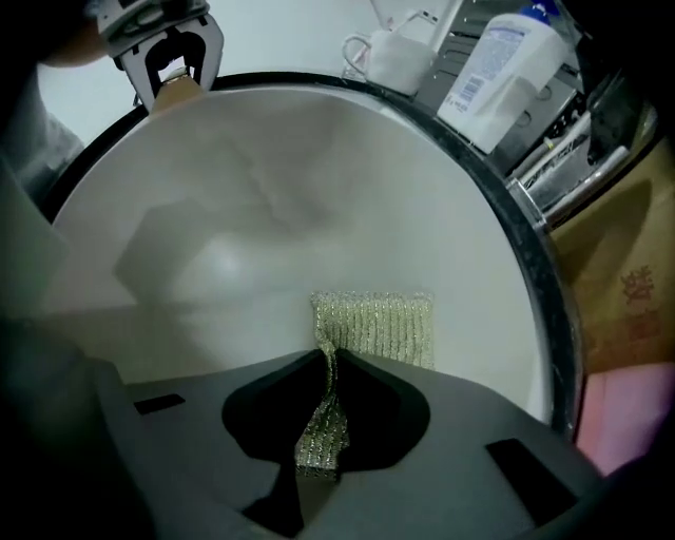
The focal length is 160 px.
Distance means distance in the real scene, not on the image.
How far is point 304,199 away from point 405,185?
0.262 feet

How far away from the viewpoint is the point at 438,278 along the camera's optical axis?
93 mm

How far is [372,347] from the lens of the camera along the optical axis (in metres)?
0.107

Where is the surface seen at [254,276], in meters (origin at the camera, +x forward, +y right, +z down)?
(0.115, -0.062, 0.005)

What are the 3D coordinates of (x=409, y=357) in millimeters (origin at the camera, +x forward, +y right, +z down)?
(102, 54, 63)

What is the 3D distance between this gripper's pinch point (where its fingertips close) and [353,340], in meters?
0.021

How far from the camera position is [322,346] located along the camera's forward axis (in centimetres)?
11.1

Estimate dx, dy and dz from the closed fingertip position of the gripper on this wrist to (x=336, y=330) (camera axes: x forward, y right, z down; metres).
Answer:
(0.008, 0.008, -0.008)

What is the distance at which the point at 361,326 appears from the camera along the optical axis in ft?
0.372

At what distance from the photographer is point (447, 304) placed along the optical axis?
0.292 ft

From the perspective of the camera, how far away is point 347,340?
112 mm

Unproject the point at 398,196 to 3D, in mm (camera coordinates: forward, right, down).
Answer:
(107, 46, -54)

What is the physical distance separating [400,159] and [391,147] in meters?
0.012

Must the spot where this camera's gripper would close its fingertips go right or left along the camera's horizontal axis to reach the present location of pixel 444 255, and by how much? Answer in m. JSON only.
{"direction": "right", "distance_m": 0.077}

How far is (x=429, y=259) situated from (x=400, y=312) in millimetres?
43

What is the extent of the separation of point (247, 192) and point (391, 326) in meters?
0.157

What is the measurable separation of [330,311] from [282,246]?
6.4 cm

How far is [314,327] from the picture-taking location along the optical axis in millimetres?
117

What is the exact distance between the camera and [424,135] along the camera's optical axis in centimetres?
11.5

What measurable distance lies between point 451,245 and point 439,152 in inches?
2.80

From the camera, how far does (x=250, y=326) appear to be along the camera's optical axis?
0.329 feet
